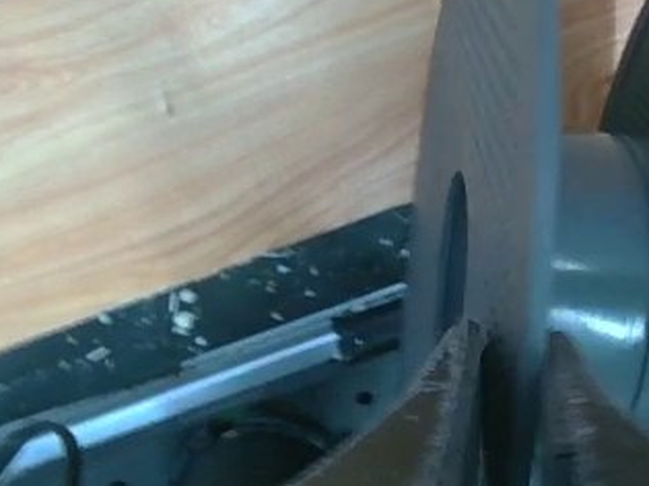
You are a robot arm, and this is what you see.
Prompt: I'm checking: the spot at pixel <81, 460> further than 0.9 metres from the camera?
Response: No.

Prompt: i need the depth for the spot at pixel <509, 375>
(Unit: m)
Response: 0.129 metres.

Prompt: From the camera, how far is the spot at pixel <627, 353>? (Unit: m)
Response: 0.176 metres.

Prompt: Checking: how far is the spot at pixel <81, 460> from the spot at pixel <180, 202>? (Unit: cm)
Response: 11.5 centimetres.

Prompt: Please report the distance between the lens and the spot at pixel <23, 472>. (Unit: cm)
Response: 37.3 centimetres.

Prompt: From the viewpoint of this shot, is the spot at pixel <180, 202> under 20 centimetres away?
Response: No.

